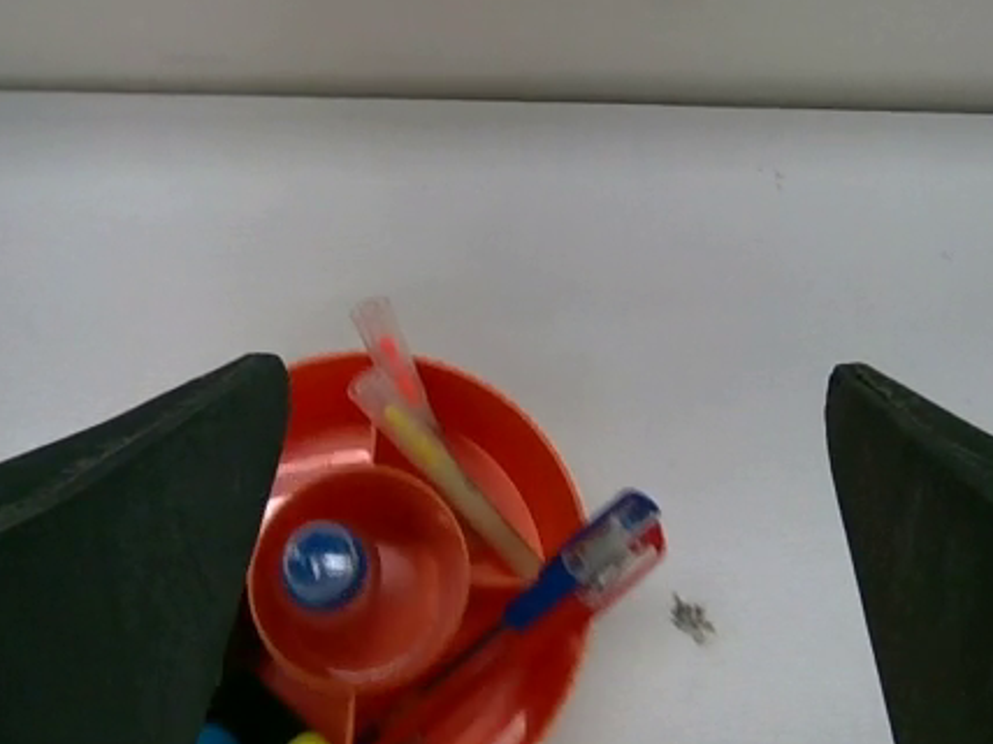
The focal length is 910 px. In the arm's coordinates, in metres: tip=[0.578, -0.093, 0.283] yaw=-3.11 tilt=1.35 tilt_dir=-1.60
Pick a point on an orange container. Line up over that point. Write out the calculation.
Orange container: pixel (488, 733)
Spot straight below the gripper: (450, 532)
Error right in the image ~ 0.020 m
Error up in the image ~ -0.055 m
Image right, in the arm's axes = (cos(yaw), sin(yaw)) = (cos(-3.11), sin(-3.11)) = (-1.000, -0.032)
Image up, in the arm's axes = (-sin(yaw), cos(yaw)) = (0.032, -1.000)
Move = error right * image right + error up * image up = 0.020 * (-1.000, -0.032) + (-0.055) * (0.032, -1.000) = (-0.022, 0.054) m
New position = tip + move = (0.578, -0.093) + (-0.022, 0.054) = (0.556, -0.039) m
Distance to move = sqrt((-0.022)**2 + 0.054**2) = 0.058 m
Already lined up (within 0.02 m)? 0.058 >= 0.02, so no
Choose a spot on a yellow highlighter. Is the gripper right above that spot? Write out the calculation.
Yellow highlighter: pixel (374, 392)
Spot straight below the gripper: (450, 532)
Error right in the image ~ -0.026 m
Error up in the image ~ 0.047 m
Image right, in the arm's axes = (cos(yaw), sin(yaw)) = (cos(-3.11), sin(-3.11)) = (-1.000, -0.032)
Image up, in the arm's axes = (-sin(yaw), cos(yaw)) = (0.032, -1.000)
Move = error right * image right + error up * image up = -0.026 * (-1.000, -0.032) + 0.047 * (0.032, -1.000) = (0.028, -0.046) m
New position = tip + move = (0.578, -0.093) + (0.028, -0.046) = (0.606, -0.139) m
Distance to move = sqrt(0.028**2 + (-0.046)**2) = 0.054 m
Lined up (within 0.02 m)? 0.054 >= 0.02, so no
